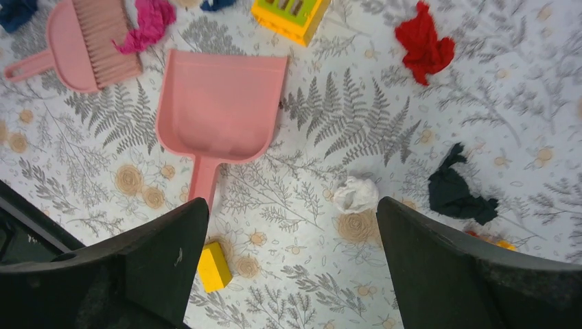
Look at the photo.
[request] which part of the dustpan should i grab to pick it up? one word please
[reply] handle
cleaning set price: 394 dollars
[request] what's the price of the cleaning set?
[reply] 394 dollars
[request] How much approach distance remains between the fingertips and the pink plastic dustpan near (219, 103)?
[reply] approx. 0.203m
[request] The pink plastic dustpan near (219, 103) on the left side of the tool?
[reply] yes
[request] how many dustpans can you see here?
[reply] there is one dustpan.
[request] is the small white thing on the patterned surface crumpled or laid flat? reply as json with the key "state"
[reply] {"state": "crumpled"}
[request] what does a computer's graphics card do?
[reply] it handles the work of drawing images and video for the screen.
